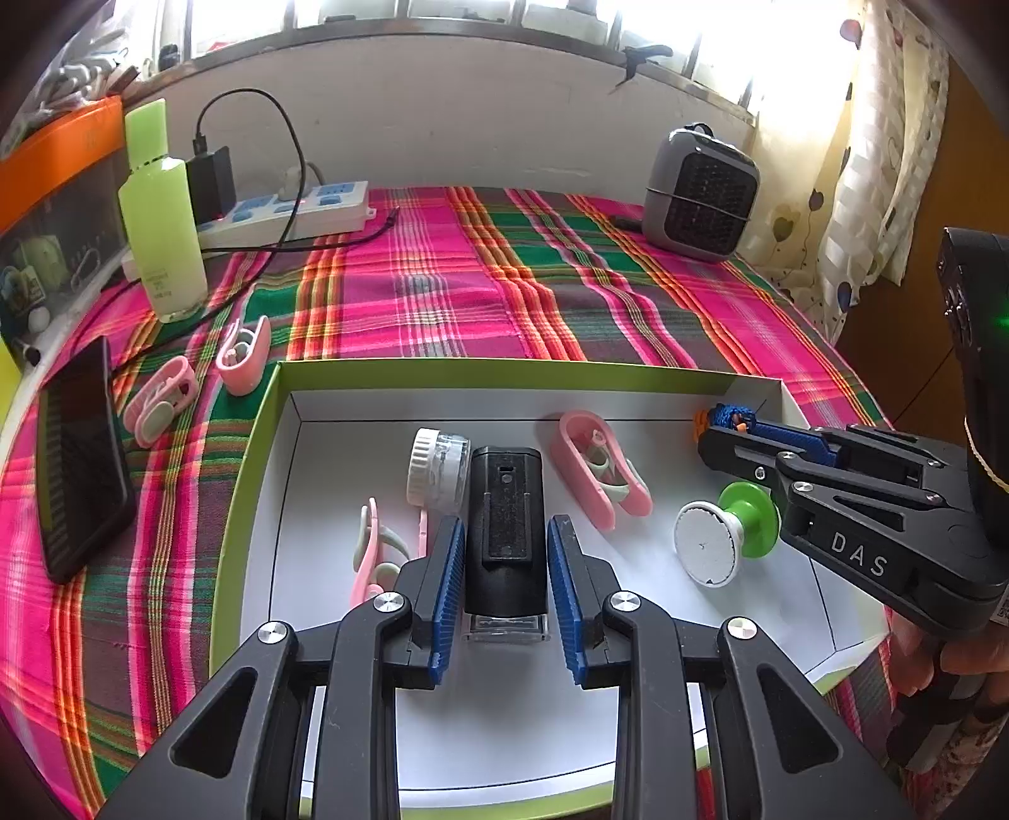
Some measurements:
is the white-capped jar at (436, 470) thinner than 9.7 mm across Nope.
Guess how far the white-capped jar at (436, 470) is from the lens. Somewhere near 123 mm.
I'd like to know which is nearer the camera: the pink clip at (600, 474) or the power strip at (328, 217). Should be the pink clip.
